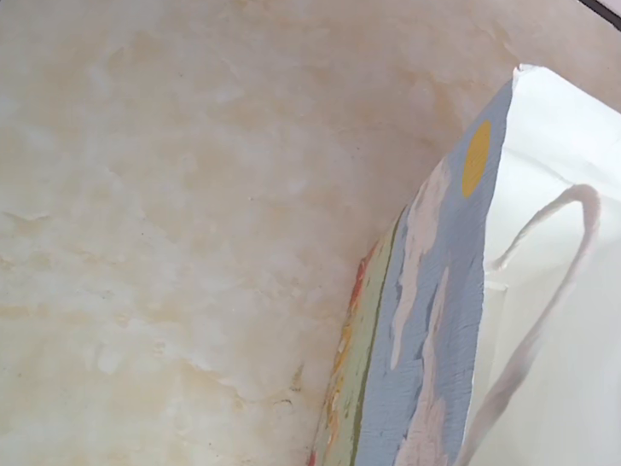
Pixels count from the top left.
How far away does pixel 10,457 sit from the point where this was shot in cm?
39.4cm.
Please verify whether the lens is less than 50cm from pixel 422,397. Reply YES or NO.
YES.
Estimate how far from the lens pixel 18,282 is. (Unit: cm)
42.4cm.
